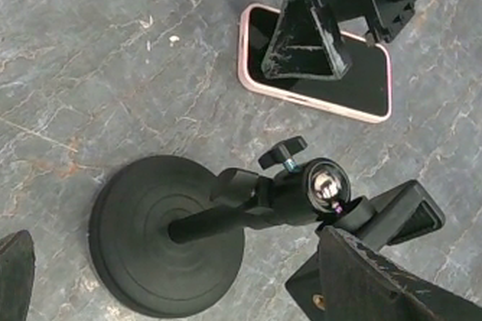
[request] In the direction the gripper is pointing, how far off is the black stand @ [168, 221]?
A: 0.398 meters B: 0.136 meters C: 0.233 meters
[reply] B
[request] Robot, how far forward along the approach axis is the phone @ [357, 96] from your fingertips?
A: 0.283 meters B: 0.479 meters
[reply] A
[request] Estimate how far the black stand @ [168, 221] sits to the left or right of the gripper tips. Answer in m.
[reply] left 0.007 meters
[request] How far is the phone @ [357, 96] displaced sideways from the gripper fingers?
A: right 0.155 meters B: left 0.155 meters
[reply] A
